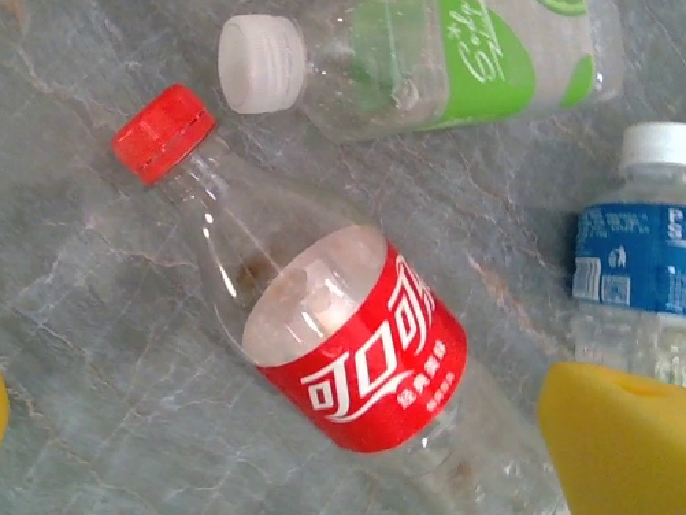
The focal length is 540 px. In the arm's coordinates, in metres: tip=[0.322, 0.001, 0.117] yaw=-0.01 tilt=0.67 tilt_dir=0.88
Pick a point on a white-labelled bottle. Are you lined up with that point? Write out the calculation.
White-labelled bottle: at (410, 48)
Spot straight below the gripper: (140, 301)
Offset right in the image ≈ 0.075 m
Offset up in the image ≈ 0.083 m
Image right, in the arm's axes = (cos(yaw), sin(yaw)) = (cos(-0.01), sin(-0.01)) = (1.000, -0.010)
Image up, in the arm's axes = (-sin(yaw), cos(yaw)) = (0.010, 1.000)
Move = offset right × image right + offset up × image up = 0.075 × (1.000, -0.010) + 0.083 × (0.010, 1.000) = (0.076, 0.082) m
New position = tip + move = (0.322, 0.001) + (0.076, 0.082) = (0.398, 0.083) m
Length of the move = √(0.076² + 0.082²) = 0.112 m
Lined up (within 0.02 m)? 0.112 ≥ 0.02, so no
